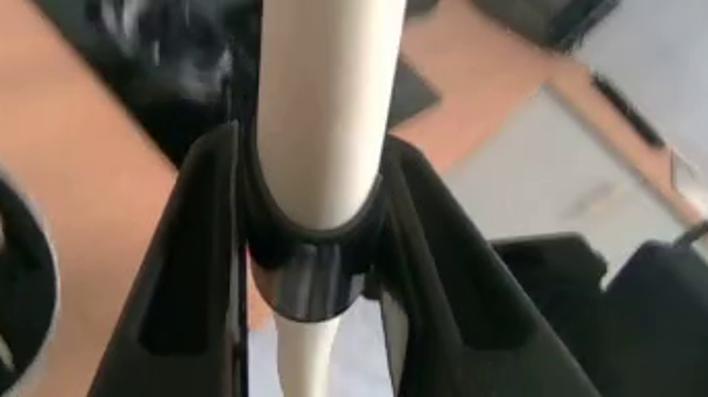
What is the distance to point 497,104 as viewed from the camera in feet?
4.497

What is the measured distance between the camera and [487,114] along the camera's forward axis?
4.277ft

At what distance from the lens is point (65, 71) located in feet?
2.060

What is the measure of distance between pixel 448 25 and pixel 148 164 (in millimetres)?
1048

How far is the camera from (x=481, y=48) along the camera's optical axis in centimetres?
155.9

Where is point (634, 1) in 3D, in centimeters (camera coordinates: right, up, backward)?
(78.3, 56.1, -201.3)

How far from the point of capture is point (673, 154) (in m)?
1.978

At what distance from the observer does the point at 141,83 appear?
701 mm

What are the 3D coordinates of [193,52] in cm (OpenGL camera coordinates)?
(-19.5, 17.7, -79.4)

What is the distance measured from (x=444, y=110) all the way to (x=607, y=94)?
973 millimetres

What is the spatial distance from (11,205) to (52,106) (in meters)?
0.376

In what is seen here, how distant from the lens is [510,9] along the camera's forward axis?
1799 mm

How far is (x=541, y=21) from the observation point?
1821 millimetres

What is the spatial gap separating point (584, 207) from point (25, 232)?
63.34 inches

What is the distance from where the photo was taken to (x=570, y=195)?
1.710 m

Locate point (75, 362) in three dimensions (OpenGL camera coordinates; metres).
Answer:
(-0.190, -0.113, -0.440)
